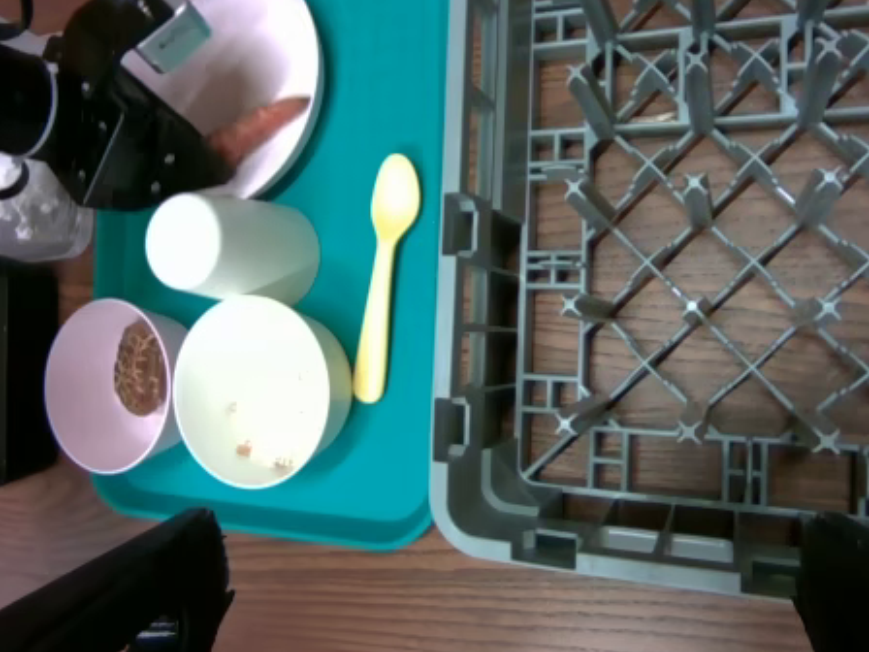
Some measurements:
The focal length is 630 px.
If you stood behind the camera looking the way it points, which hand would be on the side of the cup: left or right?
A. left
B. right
A.
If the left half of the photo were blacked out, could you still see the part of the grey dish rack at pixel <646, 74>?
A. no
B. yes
B.
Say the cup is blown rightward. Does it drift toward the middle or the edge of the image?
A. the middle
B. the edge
A.
